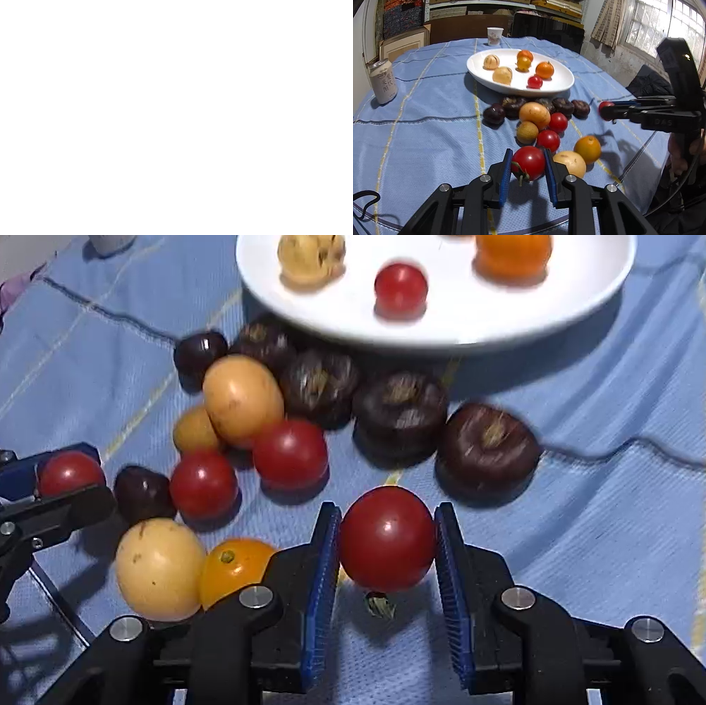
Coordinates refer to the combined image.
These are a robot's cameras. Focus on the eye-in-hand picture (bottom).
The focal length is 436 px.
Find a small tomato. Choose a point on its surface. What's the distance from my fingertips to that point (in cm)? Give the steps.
Where the fingertips would meet: at (392, 526), depth ≈ 12.9 cm
Small tomato: at (400, 286), depth ≈ 21.9 cm
Ahead = object depth − fingertip depth = 21.9 − 12.9 = 9.0 cm
Right of the fingertips ≈ 0.5 cm
Down from the fingertips ≈ -9.9 cm
Total distance = √(ahead² + right² + down²) = √(9.0² + 0.5² + (-9.9)²) = 13.4 cm
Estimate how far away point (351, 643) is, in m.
0.143
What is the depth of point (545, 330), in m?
0.183
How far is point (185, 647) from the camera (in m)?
0.067
